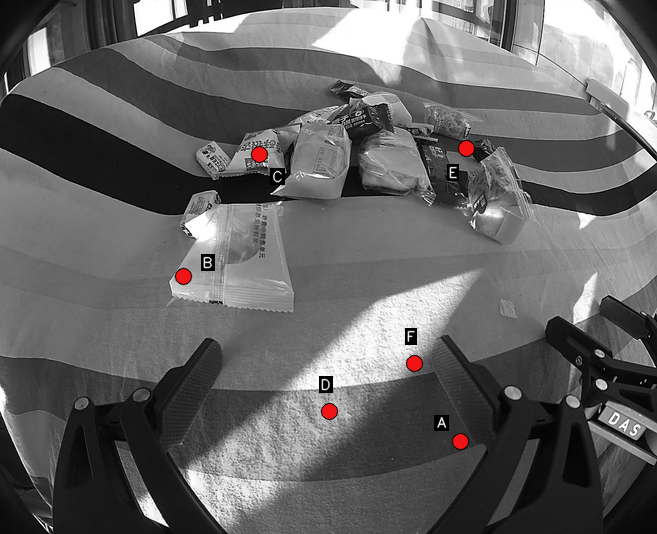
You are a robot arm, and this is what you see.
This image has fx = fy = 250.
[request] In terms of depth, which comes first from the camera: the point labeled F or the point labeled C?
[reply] The point labeled F
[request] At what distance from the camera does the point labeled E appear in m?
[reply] Approximately 0.250m
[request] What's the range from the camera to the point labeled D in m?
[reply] Approximately 0.098m
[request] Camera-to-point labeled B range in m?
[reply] Approximately 0.109m
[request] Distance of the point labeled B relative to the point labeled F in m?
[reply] Approximately 0.119m
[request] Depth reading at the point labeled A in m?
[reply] Approximately 0.084m
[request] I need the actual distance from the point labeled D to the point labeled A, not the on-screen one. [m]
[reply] Approximately 0.064m
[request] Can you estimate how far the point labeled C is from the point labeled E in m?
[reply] Approximately 0.242m
